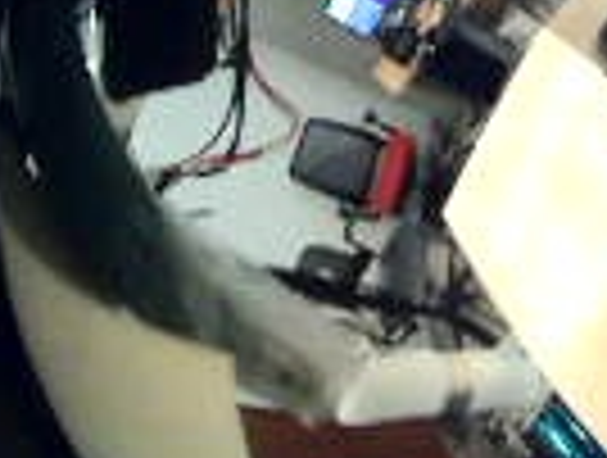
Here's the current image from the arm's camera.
depth at the surface at x=482, y=292 - 173.5 cm.
the surface at x=586, y=374 depth (from camera) - 31.7 cm.
lens-to-surface at x=582, y=337 distance - 32.8 cm.
3D dist the surface at x=509, y=24 to the surface at x=482, y=292 - 176.7 cm.
camera-nearest of the surface at x=595, y=310 and the surface at x=563, y=315 - The surface at x=595, y=310.
depth at the surface at x=536, y=219 - 43.7 cm.
line length the surface at x=595, y=310 to the surface at x=563, y=315 - 5.4 cm.
